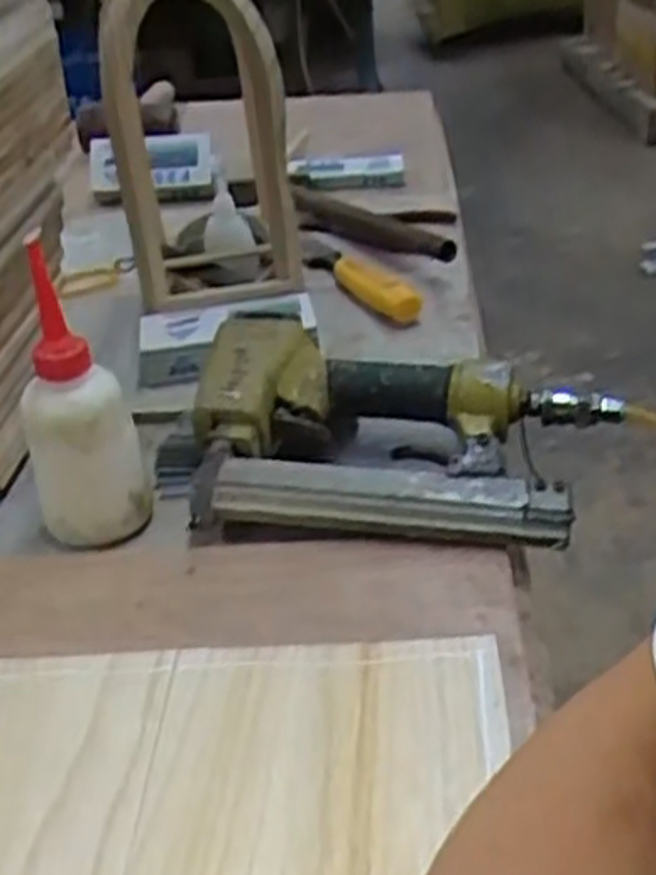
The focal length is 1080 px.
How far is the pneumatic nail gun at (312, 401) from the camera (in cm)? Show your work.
Opposite edges: (196, 395), (624, 419)
Physical size ≈ 25.2 cm
Size in the image = √((624 - 196)² + (419 - 395)²) = 429 px
Depth = focal length · physical size / size in the image = 1080 · 25.2 / 429 = 63.4 cm
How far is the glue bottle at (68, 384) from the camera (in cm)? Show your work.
Opposite edges: (37, 230), (104, 546)
Physical size ≈ 17.6 cm
Size in the image = √((104 - 37)² + (546 - 230)²) = 323 px
Depth = focal length · physical size / size in the image = 1080 · 17.6 / 323 = 58.8 cm
